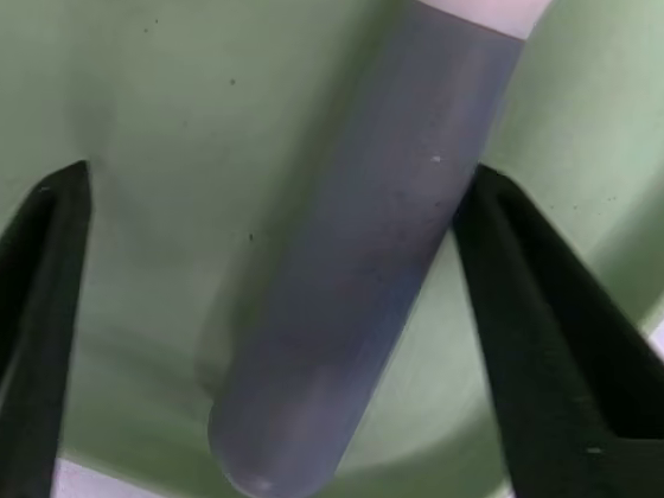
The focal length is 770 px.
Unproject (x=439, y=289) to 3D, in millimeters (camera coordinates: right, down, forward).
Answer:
(16, 6, 126)

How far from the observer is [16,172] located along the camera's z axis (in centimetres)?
11.1

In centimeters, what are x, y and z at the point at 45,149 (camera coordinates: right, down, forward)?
(-4.3, -1.5, 11.0)

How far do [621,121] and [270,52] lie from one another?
1.94 inches

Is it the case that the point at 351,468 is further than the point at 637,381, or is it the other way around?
the point at 351,468

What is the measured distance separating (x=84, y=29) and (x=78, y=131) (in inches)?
0.60

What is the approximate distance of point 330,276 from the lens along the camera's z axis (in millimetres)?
110

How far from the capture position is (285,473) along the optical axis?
0.12 metres

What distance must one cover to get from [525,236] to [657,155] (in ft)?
0.08

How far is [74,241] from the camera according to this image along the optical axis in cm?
10.4

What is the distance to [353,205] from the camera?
0.11 m

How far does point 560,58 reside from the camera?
10.9 cm

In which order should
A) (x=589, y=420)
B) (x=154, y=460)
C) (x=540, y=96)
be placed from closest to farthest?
(x=589, y=420) < (x=540, y=96) < (x=154, y=460)

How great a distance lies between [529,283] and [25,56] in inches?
2.91

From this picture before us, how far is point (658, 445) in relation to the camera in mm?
84

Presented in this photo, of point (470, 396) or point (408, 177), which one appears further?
point (470, 396)

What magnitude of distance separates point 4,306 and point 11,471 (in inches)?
1.05

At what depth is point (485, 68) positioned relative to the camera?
0.10m

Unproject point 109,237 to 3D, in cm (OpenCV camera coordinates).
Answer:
(-3.5, -0.2, 11.8)

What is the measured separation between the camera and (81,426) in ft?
0.43

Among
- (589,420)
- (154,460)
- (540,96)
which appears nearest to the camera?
(589,420)

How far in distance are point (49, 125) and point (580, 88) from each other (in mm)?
75

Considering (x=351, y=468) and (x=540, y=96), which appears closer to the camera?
(x=540, y=96)
